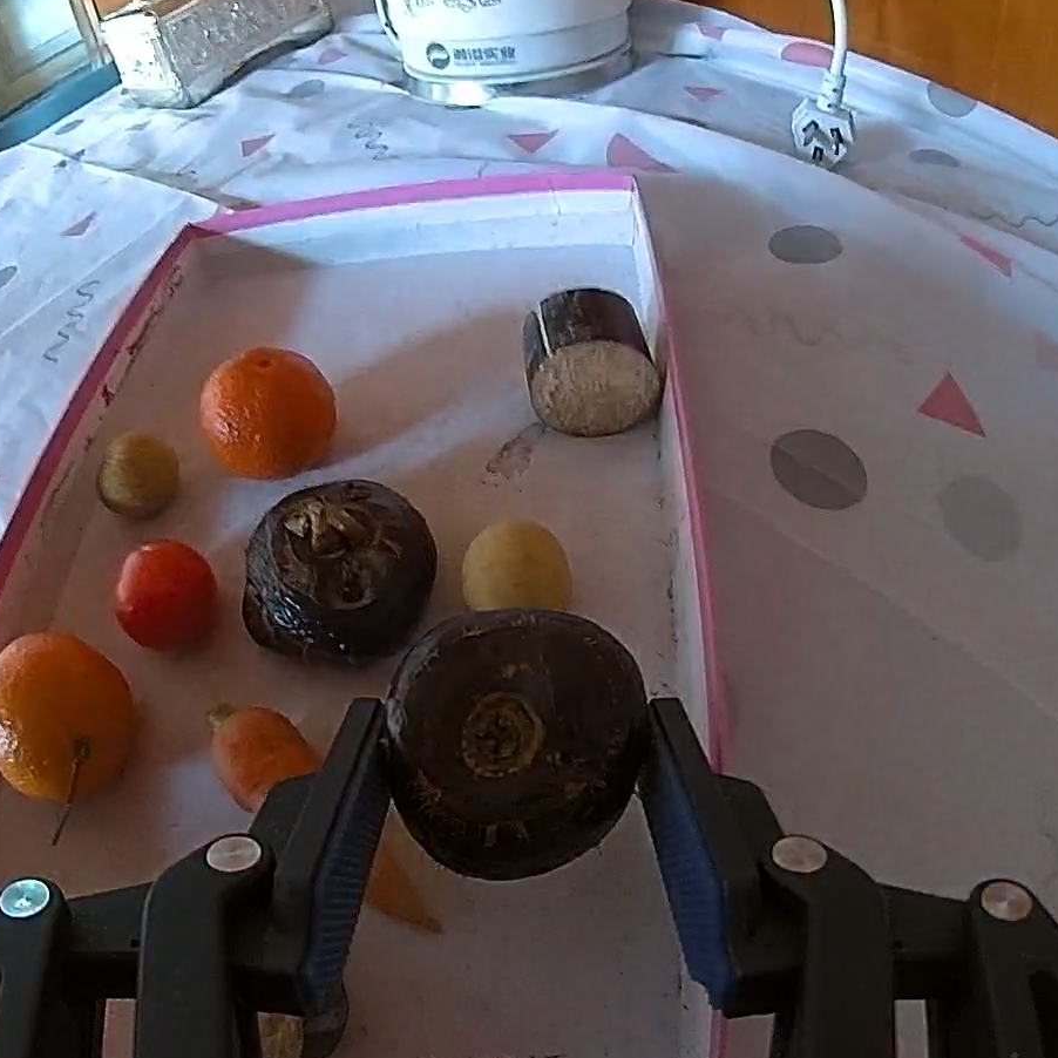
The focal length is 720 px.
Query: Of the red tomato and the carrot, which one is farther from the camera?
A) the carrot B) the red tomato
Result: B
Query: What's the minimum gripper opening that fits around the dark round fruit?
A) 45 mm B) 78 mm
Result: A
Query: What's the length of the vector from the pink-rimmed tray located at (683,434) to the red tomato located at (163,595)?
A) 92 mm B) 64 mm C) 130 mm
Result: C
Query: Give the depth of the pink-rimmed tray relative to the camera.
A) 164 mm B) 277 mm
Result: A
